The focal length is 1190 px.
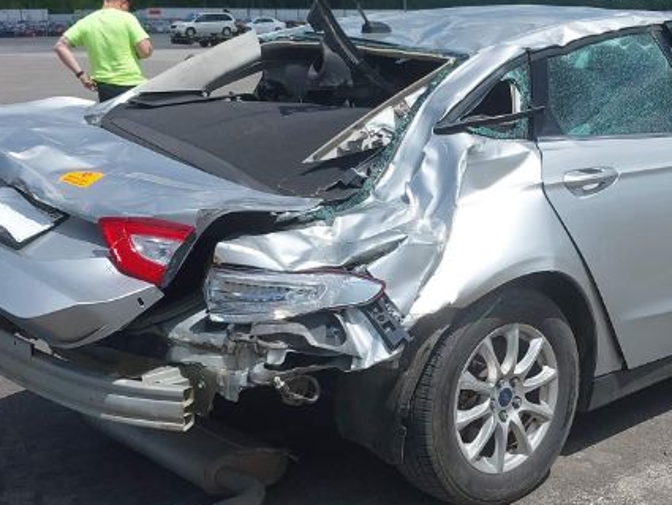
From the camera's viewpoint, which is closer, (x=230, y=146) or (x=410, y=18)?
(x=230, y=146)

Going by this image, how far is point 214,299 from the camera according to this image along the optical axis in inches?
136

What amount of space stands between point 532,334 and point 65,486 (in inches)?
68.9

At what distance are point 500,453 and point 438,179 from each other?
36.8 inches

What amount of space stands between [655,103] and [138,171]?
6.50 feet

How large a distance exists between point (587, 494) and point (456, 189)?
121 centimetres

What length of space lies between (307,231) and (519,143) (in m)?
0.89

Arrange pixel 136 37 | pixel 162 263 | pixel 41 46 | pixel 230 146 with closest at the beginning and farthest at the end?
pixel 162 263 → pixel 230 146 → pixel 136 37 → pixel 41 46

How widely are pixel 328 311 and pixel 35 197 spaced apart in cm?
107

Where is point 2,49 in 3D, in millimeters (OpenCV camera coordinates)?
(-14971, -9141, 55864)

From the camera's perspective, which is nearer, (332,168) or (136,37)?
(332,168)

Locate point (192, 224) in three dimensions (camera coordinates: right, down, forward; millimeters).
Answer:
(-406, -81, 3452)

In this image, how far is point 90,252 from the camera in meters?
3.59

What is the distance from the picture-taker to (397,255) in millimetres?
3574

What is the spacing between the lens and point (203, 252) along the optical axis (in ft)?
11.6

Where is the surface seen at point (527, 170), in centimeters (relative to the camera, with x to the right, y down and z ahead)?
(64, -28, 395)

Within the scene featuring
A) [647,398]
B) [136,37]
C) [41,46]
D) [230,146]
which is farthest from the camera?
[41,46]

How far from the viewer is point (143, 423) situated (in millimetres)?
3480

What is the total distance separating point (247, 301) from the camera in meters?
3.41

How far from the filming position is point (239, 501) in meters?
3.82

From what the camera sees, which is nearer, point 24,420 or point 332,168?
point 332,168

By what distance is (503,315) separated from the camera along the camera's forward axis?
379 centimetres

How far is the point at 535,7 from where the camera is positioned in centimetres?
501
